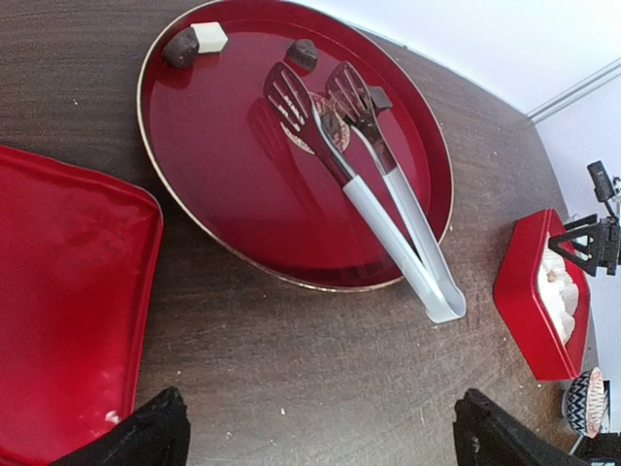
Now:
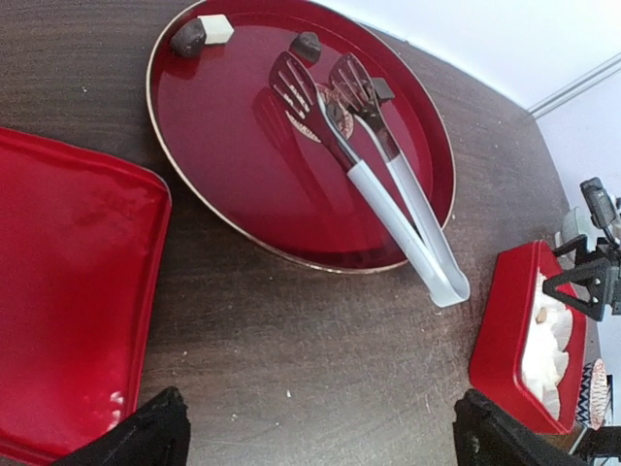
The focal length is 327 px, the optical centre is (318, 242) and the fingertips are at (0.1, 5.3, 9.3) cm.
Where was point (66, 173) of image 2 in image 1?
[56, 190]
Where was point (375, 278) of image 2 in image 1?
[371, 294]
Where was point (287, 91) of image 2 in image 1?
[282, 103]
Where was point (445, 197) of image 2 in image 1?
[443, 209]
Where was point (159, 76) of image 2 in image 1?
[151, 87]
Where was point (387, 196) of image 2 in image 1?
[383, 212]
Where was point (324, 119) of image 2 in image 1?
[320, 133]
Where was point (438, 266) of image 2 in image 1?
[434, 283]
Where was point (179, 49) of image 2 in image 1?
[171, 60]
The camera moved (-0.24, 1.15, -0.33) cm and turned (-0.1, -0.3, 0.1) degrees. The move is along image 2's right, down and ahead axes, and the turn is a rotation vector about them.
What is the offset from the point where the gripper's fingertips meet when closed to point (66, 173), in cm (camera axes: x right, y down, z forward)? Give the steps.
Match in image 1: (56, 190)
Lens distortion: too large to triangulate
Depth ≈ 16.2 cm
Right of the camera ≈ -16.0 cm
Down from the camera ≈ -4.4 cm
Offset = (right, down, depth) - fingertips = (-16.0, -4.4, 16.2) - (0.1, 5.3, 9.3) = (-16.1, -9.7, 6.9) cm
Between the fingers? no
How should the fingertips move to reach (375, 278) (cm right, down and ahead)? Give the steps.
Match in image 1: (371, 294)
Lens distortion: too large to triangulate
Depth ≈ 25.8 cm
Right of the camera = (x - centre x) × depth / focal length = (375 - 318) × 25.8 / 327 = 4.5 cm
Down from the camera = (y - centre y) × depth / focal length = (278 - 242) × 25.8 / 327 = 2.8 cm
Offset = (right, down, depth) - fingertips = (4.5, 2.8, 25.8) - (0.1, 5.3, 9.3) = (4.4, -2.5, 16.5) cm
Between the fingers? no
